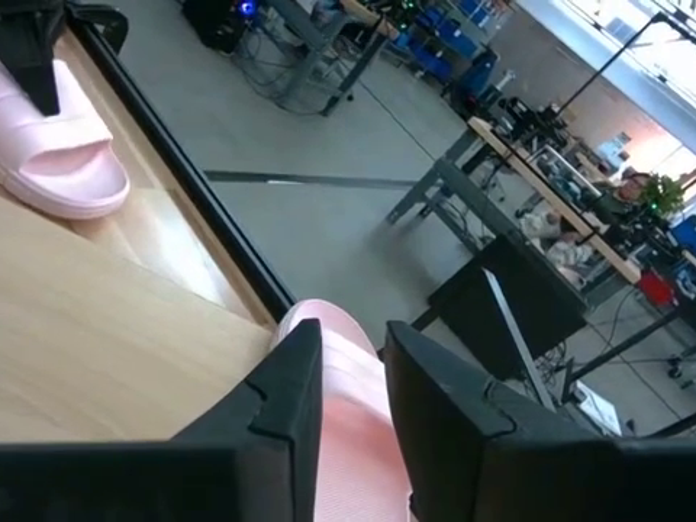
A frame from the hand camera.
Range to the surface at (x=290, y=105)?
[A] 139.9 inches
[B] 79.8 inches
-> A
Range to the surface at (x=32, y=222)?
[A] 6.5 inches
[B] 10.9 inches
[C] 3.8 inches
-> B
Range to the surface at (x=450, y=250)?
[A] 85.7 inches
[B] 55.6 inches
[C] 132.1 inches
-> C
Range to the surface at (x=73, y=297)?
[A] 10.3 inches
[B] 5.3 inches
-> A
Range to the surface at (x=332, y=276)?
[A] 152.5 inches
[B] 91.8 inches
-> B
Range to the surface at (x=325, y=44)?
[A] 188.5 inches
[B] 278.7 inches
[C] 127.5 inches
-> C
